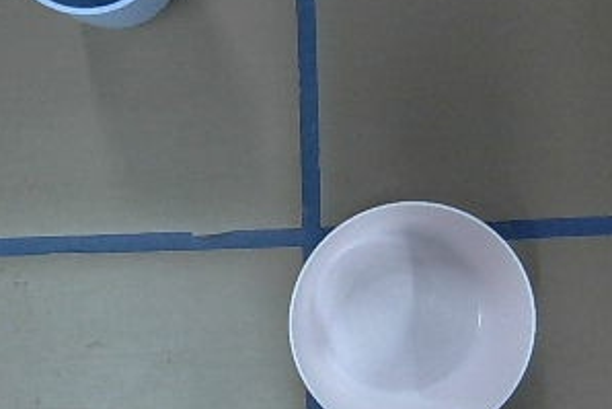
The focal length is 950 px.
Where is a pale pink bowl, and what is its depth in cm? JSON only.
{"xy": [411, 321], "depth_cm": 50.0}
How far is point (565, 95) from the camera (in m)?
0.489
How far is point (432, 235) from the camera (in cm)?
48.5
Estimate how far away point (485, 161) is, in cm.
49.4
